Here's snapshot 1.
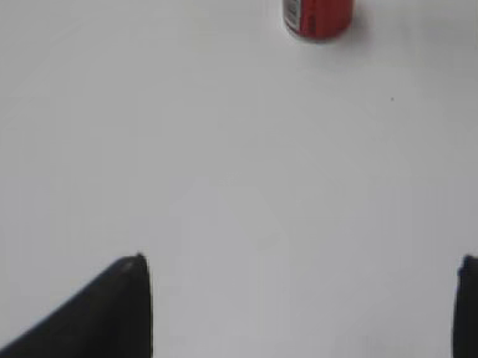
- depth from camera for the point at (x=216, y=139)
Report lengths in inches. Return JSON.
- {"result_in": 17.0}
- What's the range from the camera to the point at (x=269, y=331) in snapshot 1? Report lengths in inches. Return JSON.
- {"result_in": 14.0}
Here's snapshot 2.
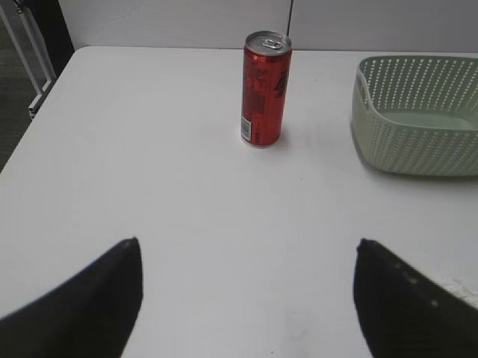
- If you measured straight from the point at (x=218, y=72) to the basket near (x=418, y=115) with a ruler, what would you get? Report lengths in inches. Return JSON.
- {"result_in": 13.1}
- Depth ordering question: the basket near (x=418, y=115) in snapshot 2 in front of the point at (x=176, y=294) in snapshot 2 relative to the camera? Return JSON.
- {"result": false}
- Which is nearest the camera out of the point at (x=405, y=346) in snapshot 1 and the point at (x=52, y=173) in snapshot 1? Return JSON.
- {"result": "point at (x=405, y=346) in snapshot 1"}
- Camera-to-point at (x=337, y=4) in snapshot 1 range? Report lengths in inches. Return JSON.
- {"result_in": 17.6}
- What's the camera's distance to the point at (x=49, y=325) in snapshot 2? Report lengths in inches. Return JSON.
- {"result_in": 2.8}
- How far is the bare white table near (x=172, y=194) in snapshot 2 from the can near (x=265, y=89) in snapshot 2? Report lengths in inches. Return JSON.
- {"result_in": 6.8}
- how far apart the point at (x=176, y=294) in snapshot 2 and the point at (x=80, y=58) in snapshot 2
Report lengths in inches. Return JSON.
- {"result_in": 20.1}
